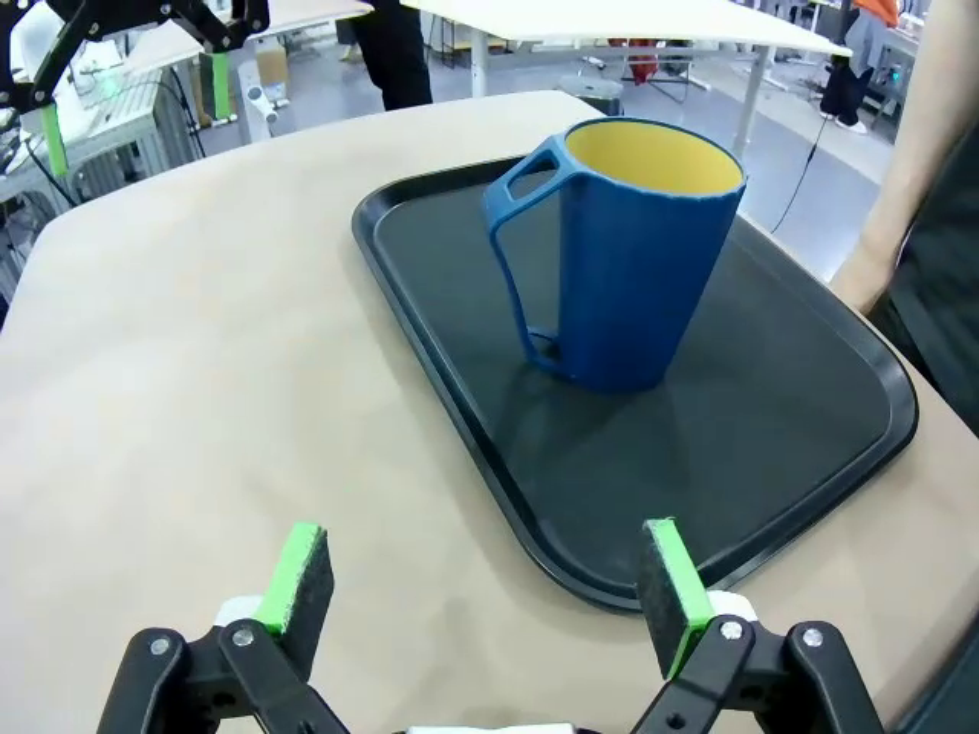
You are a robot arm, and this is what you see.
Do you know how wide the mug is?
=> 103 mm.
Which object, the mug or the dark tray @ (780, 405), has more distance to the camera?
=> The dark tray.
